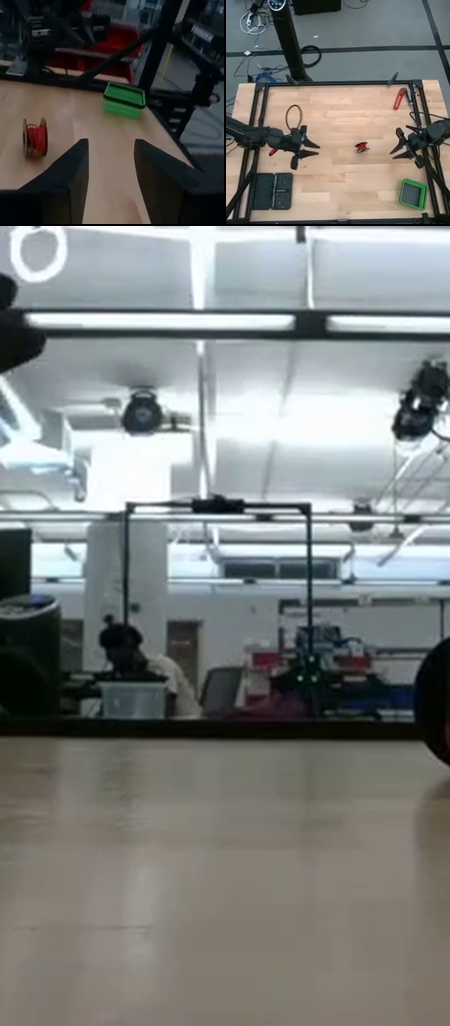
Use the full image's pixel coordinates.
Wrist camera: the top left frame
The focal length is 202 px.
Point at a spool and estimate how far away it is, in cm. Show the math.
Position in the image: (36, 138)
Endpoints: (23, 139), (47, 139)
Apparent span = 47 − 23 = 24 px
Actual span ≈ 4.0 cm
Distance from the camera = focal length × actual span ÷ apparent span = 202 × 4.0 ÷ 24 = 33.7 cm
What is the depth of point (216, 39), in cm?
66.9
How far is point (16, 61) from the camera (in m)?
0.68
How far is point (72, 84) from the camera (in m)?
0.64
